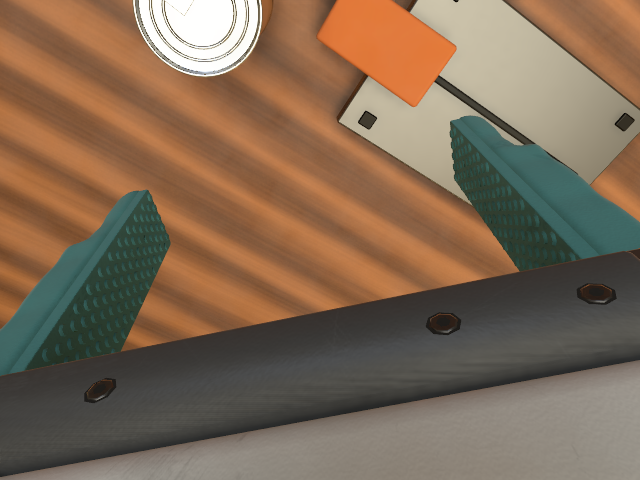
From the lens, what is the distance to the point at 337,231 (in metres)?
0.46

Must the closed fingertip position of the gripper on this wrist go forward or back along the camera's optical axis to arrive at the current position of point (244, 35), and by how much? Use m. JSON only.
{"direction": "forward", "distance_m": 0.086}

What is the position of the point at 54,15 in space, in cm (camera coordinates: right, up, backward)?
(-19.6, 16.6, -36.7)

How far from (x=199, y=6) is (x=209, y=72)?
3.4cm

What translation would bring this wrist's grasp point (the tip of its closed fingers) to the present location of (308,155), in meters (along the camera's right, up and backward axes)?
(-0.004, 0.052, -0.241)

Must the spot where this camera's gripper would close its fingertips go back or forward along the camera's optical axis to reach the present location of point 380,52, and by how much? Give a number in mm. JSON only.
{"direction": "forward", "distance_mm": 170}

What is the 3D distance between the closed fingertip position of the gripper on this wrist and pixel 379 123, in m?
0.23

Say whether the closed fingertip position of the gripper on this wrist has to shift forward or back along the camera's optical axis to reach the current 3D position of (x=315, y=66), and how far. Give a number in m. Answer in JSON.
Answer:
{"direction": "forward", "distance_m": 0.206}

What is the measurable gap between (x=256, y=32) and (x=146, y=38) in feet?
0.19

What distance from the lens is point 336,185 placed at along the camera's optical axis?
1.443ft

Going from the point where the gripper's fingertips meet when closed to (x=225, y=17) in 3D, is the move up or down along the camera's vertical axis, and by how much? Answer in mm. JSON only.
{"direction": "up", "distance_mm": 99}

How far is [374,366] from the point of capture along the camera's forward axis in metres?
0.07

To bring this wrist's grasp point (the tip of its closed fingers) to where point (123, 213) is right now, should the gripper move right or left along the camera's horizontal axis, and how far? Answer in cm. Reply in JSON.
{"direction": "left", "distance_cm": 5.9}

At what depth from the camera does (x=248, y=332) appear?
0.08 metres

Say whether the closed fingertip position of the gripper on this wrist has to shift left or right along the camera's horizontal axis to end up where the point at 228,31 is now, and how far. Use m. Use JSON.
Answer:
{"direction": "left", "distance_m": 0.043}

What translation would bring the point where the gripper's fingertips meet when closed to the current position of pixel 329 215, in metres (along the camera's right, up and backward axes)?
(0.015, 0.002, -0.269)

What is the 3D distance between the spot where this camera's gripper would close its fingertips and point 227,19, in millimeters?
135

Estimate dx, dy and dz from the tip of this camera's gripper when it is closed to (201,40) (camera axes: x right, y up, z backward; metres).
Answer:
(-0.058, 0.088, -0.086)

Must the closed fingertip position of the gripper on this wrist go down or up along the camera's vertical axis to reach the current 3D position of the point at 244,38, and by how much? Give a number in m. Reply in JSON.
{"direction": "up", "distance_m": 0.090}

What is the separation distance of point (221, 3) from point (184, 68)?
0.132 feet
